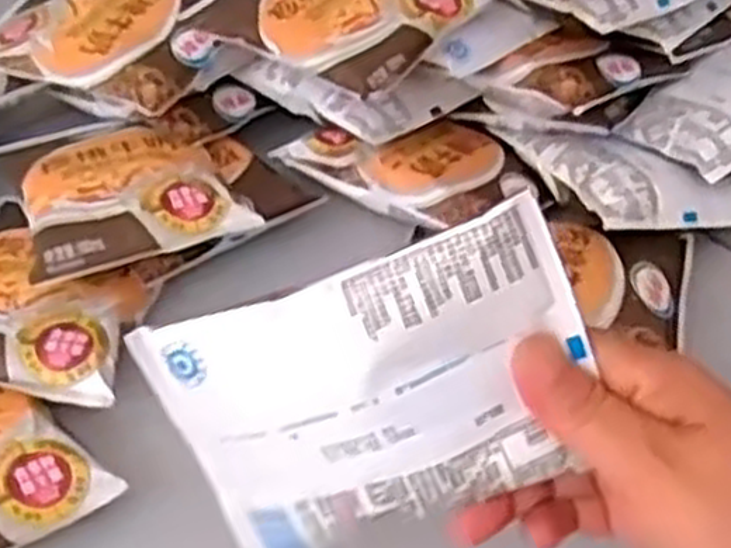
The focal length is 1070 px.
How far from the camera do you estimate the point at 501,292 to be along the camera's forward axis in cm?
32.1

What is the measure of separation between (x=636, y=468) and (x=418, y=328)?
7.5 cm

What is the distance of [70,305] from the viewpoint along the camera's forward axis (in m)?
0.453

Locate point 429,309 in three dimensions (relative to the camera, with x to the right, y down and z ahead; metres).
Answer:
(0.019, 0.011, 0.319)

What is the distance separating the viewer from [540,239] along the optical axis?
32.1 cm

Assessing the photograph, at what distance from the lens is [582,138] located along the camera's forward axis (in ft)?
1.759

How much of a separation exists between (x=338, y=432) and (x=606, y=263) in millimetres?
200

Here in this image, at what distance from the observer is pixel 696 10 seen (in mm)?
560

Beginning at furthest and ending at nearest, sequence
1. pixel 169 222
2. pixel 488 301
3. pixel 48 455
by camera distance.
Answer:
1. pixel 169 222
2. pixel 48 455
3. pixel 488 301

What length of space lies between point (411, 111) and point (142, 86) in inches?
5.26

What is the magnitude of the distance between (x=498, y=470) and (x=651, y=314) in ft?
0.521

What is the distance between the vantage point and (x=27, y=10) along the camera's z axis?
0.563 metres

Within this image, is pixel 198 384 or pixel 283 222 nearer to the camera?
pixel 198 384

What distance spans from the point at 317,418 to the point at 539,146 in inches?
10.41

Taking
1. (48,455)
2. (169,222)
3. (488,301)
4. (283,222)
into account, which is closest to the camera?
(488,301)

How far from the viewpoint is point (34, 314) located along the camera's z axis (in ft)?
1.465

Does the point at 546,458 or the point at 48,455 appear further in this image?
the point at 48,455

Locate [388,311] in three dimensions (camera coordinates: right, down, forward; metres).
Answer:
(0.007, 0.011, 0.318)

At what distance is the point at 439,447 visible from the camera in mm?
335

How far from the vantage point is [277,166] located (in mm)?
535

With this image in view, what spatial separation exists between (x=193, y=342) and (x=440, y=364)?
0.252 feet

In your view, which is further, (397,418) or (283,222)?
(283,222)

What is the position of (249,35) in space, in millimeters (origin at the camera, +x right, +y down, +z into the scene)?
(-57, -117, 520)
